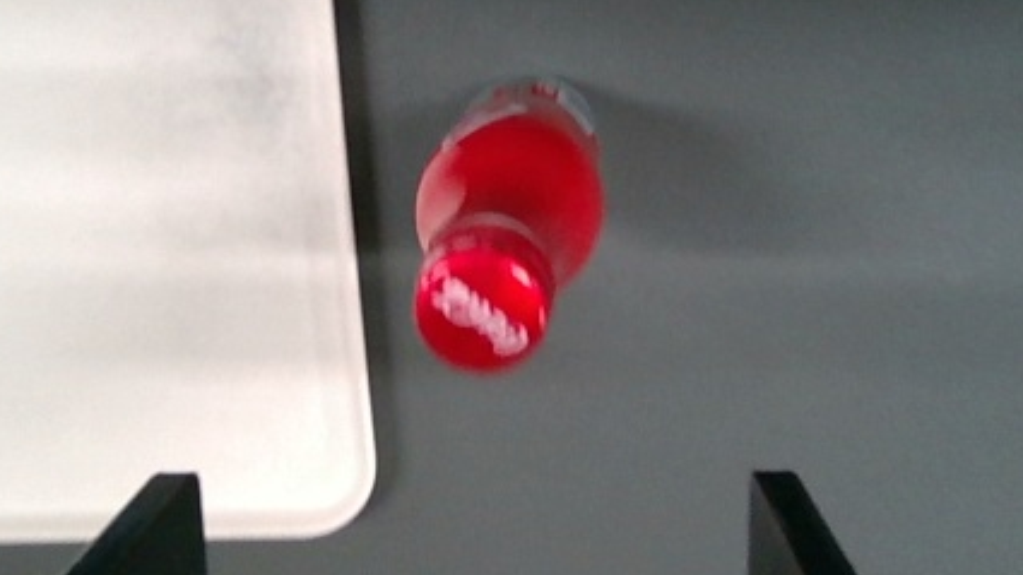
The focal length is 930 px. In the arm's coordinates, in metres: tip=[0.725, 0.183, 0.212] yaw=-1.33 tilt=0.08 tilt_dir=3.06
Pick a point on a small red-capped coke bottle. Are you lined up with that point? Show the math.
Small red-capped coke bottle: at (504, 268)
Spot straight below the gripper: (514, 201)
Offset right in the picture: about 0.005 m
Offset up in the picture: about 0.029 m (measured parallel to the ground, though from here the point appears below the landing spot)
Picture right, in the arm's axes = (cos(yaw), sin(yaw)) = (cos(-1.33), sin(-1.33)) = (0.238, -0.971)
Picture up, in the arm's axes = (-sin(yaw), cos(yaw)) = (0.971, 0.238)
Move = offset right * picture right + offset up * picture up = 0.005 * (0.238, -0.971) + 0.029 * (0.971, 0.238) = (0.029, 0.002) m
New position = tip + move = (0.725, 0.183) + (0.029, 0.002) = (0.754, 0.185) m
Distance to move = sqrt(0.029^2 + 0.002^2) = 0.029 m
Lined up (within 0.02 m)? 0.029 >= 0.02, so no
